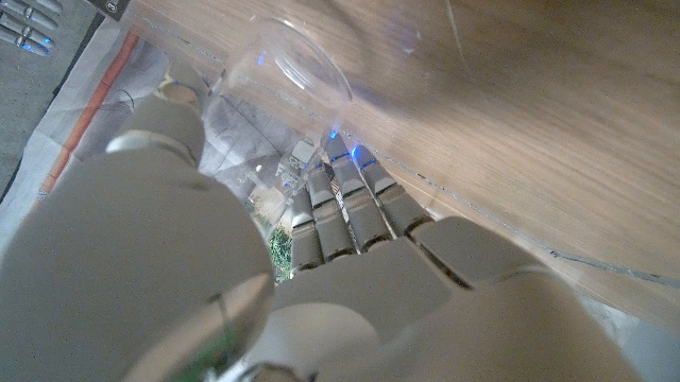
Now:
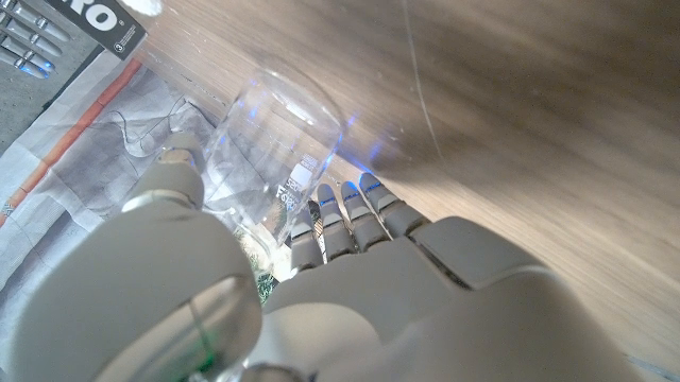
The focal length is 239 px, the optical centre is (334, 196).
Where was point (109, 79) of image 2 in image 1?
[110, 56]
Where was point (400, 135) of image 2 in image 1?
[421, 52]
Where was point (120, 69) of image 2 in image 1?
[119, 45]
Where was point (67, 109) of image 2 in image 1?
[76, 93]
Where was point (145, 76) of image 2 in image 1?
[143, 50]
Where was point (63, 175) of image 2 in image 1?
[84, 159]
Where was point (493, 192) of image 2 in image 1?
[531, 105]
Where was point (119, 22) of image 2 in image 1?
out of view
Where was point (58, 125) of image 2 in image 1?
[71, 110]
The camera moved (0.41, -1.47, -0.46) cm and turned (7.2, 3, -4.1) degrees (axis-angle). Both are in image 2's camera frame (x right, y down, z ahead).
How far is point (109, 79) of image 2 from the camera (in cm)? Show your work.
Same point in image 1: (110, 56)
Lens distortion: small, but non-square pixels can throw off triangulation
Depth by eye ≈ 73.5 cm
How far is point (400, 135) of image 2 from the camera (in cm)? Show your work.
Same point in image 1: (421, 52)
Lens distortion: small, but non-square pixels can throw off triangulation
Depth by eye ≈ 11.9 cm
